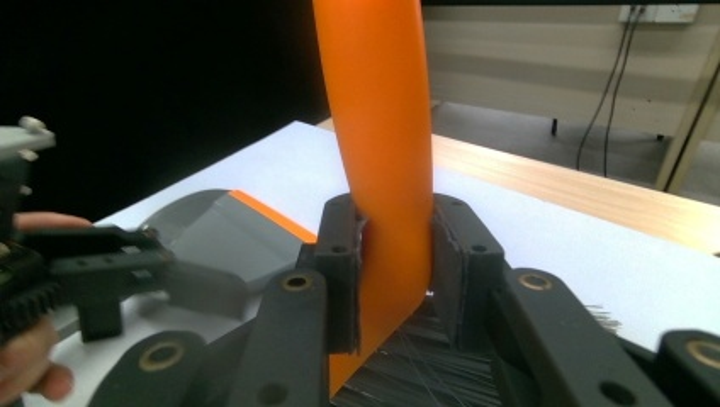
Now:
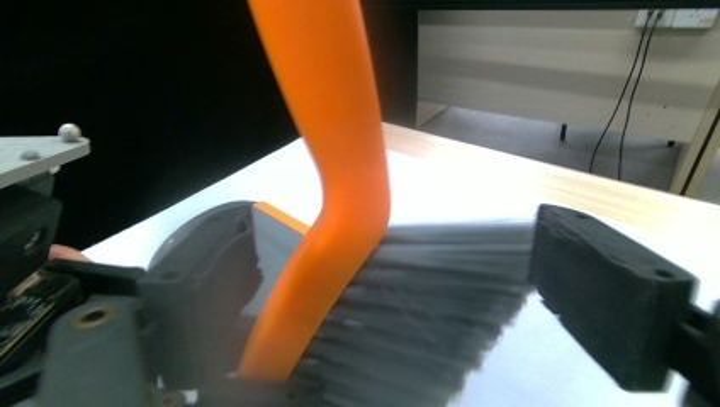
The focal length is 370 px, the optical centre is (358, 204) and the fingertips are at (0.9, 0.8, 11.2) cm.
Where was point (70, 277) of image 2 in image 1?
[34, 251]
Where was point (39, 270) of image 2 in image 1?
[8, 242]
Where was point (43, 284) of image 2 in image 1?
[12, 256]
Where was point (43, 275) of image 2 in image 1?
[12, 248]
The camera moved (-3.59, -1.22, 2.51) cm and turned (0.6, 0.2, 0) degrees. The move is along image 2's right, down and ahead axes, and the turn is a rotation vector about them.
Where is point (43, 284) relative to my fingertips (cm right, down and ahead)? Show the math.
Same point in image 1: (12, 256)
Lens distortion: small
Without the rotation = (12, 256) rotated by (-0.6, -0.2, 0) degrees = (9, 260)
Disparity in x = 9 - 43 = -34 px
Pixels from centre = 9 - 358 = -349 px
Depth = (focal length * move right - pixels from centre * move ahead) / disparity = (370 * (-3.59) - (-349) * 2.51) / (-34) = (-1328.3 - (-875.99)) / (-34) = -452.31 / (-34) = 13.3 cm
Right of the camera ~ -11.5 cm
Down from the camera ~ 2.9 cm
Offset = (right, down, depth) - fingertips = (-11.5, 2.9, 13.3) - (0.9, 0.8, 11.2) = (-12.4, 2.1, 2.1) cm
Between the fingers? no
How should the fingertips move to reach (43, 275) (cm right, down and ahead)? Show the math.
Same point in image 1: (12, 248)
Lens distortion: small
Without the rotation = (12, 248) rotated by (-0.6, -0.2, 0) degrees = (9, 252)
Disparity in x = 9 - 43 = -34 px
Pixels from centre = 9 - 358 = -349 px
Depth = (focal length * move right - pixels from centre * move ahead) / disparity = (370 * (-3.59) - (-349) * 2.51) / (-34) = (-1328.3 - (-875.99)) / (-34) = -452.31 / (-34) = 13.3 cm
Right of the camera ~ -11.5 cm
Down from the camera ~ 2.6 cm
Offset = (right, down, depth) - fingertips = (-11.5, 2.6, 13.3) - (0.9, 0.8, 11.2) = (-12.4, 1.8, 2.1) cm
Between the fingers? no
